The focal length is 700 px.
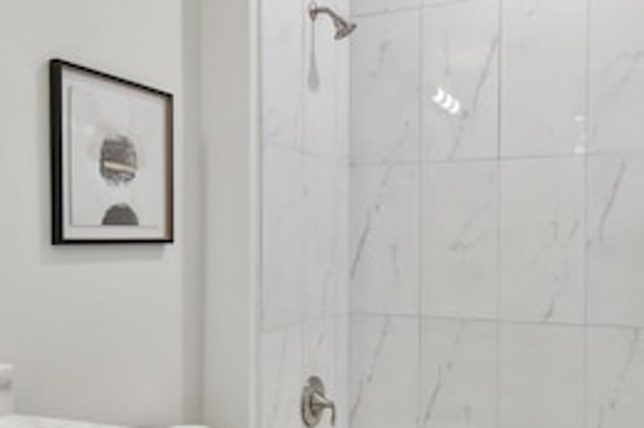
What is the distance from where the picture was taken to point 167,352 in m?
1.96

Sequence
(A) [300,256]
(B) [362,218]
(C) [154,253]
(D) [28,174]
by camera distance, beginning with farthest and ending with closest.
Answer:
(B) [362,218]
(A) [300,256]
(C) [154,253]
(D) [28,174]

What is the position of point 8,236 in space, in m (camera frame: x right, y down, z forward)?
(-0.66, 0.05, 1.46)

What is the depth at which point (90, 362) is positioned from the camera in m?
1.67

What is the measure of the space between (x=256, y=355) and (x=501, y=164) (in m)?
1.17

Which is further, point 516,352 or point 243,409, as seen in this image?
point 516,352

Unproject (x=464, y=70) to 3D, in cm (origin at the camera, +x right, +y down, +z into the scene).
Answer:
(54, -54, 268)

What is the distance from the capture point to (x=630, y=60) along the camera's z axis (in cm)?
243

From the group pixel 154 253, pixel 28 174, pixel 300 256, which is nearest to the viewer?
pixel 28 174

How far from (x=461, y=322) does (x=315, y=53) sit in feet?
3.76

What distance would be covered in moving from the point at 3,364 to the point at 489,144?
1.85 meters

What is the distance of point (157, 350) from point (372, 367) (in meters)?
1.11

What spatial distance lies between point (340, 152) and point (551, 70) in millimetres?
830

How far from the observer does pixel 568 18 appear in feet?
8.27

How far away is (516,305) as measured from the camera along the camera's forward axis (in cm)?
256

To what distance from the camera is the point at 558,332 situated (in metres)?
2.50

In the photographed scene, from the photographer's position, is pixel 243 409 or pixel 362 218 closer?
pixel 243 409

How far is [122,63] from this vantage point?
1.82m

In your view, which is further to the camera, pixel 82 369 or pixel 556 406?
pixel 556 406

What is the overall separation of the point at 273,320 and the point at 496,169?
1.03 metres

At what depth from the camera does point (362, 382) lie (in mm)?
2791

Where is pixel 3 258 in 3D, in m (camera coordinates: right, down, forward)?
(-0.66, 0.10, 1.44)

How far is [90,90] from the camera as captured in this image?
1673 mm
